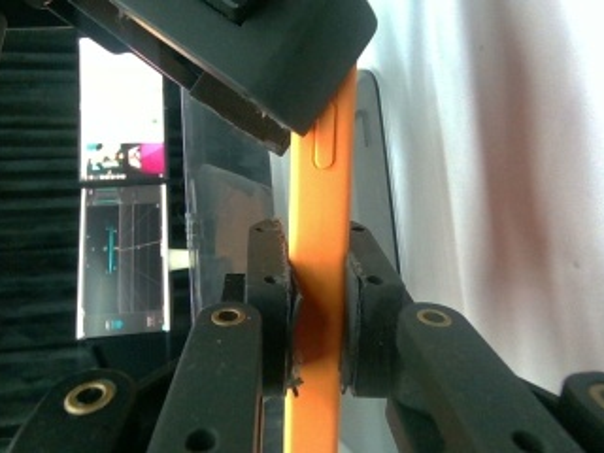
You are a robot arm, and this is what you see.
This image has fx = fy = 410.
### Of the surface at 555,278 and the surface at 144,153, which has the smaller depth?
surface at 555,278

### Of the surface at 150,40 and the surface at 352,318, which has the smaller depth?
surface at 352,318

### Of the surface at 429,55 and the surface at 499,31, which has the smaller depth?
surface at 499,31

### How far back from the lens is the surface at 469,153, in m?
0.153

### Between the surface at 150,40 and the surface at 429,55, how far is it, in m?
0.110

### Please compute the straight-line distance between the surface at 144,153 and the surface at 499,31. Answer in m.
1.646

